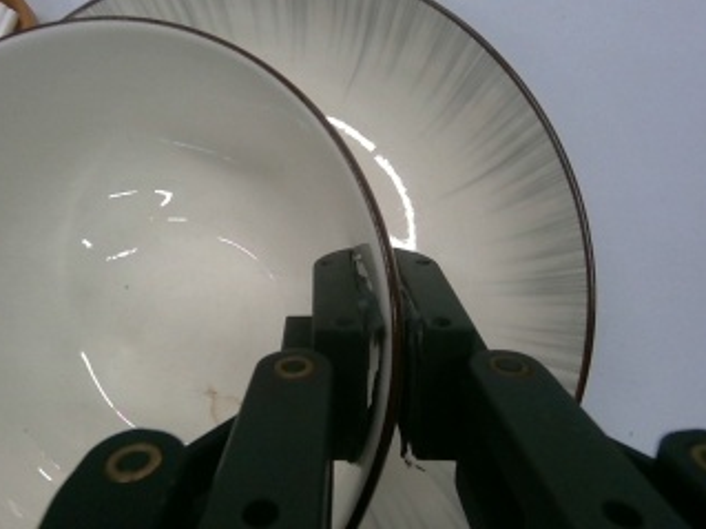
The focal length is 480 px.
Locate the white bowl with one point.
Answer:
(82,273)

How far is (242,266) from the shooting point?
140 mm

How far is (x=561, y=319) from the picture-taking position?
0.382 feet

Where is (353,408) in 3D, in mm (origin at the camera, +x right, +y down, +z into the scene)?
(0, 23, 76)

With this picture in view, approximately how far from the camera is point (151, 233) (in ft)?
0.451

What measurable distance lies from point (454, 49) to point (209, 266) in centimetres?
9.1

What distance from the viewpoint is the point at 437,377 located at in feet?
0.248

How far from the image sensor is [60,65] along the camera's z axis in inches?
3.90

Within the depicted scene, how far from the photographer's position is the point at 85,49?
3.83 inches

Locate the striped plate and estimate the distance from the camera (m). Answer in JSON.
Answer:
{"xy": [516, 220], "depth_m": 0.127}

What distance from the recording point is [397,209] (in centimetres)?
14.4

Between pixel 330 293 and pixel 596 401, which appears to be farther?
pixel 596 401

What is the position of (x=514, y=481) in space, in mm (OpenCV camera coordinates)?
(18, 25, 55)

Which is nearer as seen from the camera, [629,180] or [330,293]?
[330,293]

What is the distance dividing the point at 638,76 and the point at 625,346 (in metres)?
0.083

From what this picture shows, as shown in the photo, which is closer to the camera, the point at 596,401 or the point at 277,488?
the point at 277,488

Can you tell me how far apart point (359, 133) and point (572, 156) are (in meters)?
0.065

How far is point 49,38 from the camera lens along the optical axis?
0.093 metres

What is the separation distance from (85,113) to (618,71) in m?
0.155
